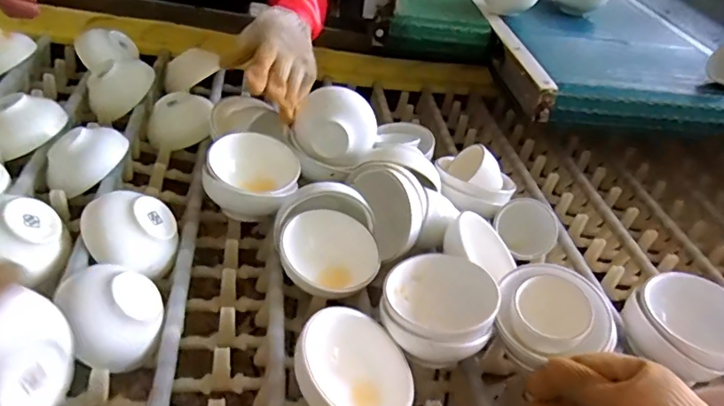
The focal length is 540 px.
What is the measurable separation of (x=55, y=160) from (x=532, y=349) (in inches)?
23.93

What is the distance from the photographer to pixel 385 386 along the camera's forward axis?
50.8 cm

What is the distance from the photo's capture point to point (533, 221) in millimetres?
706

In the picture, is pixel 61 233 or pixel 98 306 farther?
pixel 61 233

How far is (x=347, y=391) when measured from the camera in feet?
1.646

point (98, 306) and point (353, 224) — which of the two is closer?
point (98, 306)

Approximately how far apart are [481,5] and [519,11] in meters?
0.079

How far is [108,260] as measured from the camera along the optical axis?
1.888 ft

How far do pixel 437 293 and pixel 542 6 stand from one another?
755mm

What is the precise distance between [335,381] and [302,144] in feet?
1.117

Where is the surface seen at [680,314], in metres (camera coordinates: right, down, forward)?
(0.355, 0.124, 0.608)

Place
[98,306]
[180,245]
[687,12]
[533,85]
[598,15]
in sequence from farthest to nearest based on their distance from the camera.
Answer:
[687,12] → [598,15] → [533,85] → [180,245] → [98,306]

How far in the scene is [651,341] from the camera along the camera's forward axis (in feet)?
1.844

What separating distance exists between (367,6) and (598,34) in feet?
1.465

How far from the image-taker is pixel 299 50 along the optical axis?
2.455 feet

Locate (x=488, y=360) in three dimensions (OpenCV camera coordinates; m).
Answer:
(0.144, 0.179, 0.618)

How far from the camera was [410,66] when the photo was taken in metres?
1.126

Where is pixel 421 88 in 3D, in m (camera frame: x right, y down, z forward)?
(0.122, -0.235, 1.108)

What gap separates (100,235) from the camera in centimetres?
58.1

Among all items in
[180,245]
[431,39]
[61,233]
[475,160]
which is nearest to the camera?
[61,233]

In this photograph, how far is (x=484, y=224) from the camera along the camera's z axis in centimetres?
68.1

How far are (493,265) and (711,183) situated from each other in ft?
1.723
